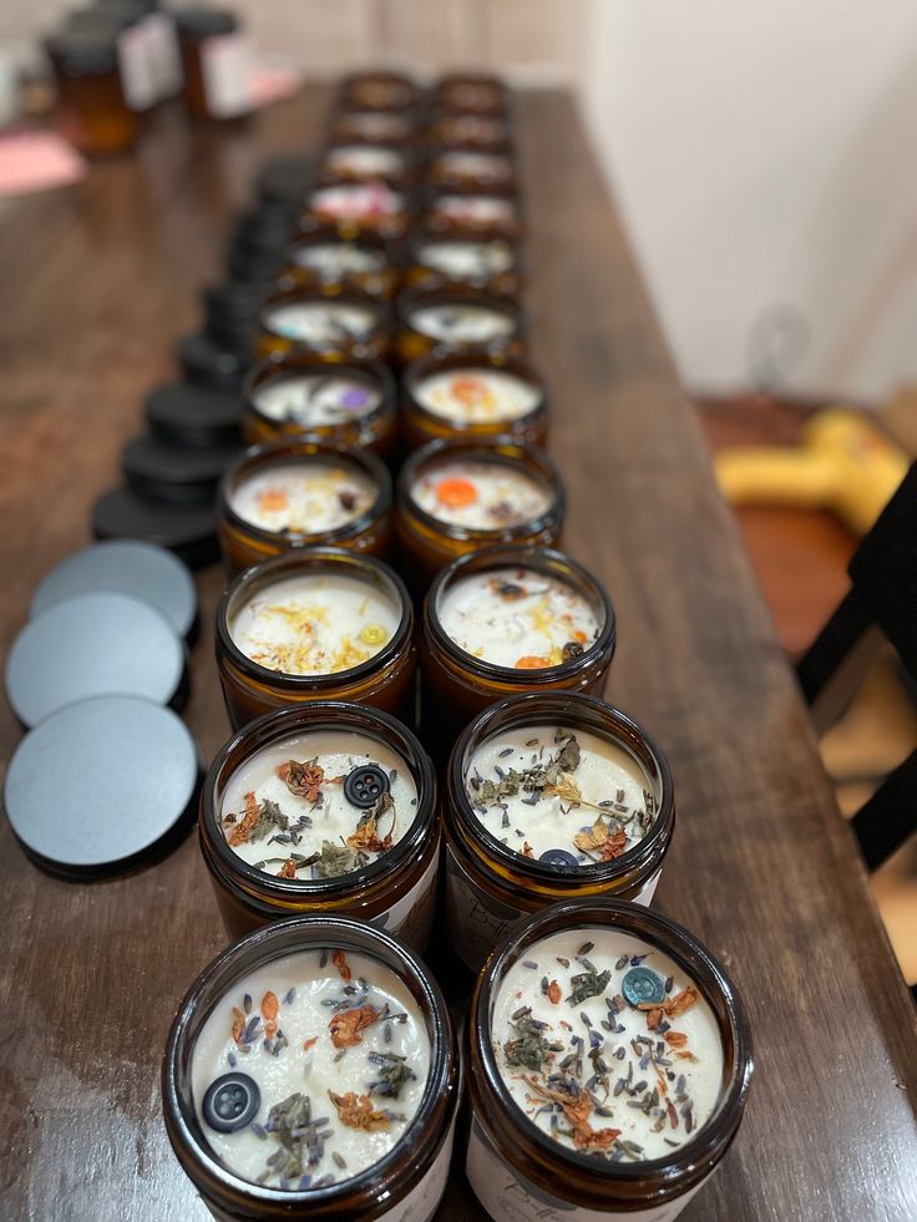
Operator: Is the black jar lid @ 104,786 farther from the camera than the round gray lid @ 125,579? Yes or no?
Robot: no
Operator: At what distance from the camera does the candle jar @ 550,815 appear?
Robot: roughly 15.5 in
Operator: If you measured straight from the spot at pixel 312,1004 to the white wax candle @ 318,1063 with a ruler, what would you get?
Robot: roughly 0.6 in
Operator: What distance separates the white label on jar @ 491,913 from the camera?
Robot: roughly 15.0 in
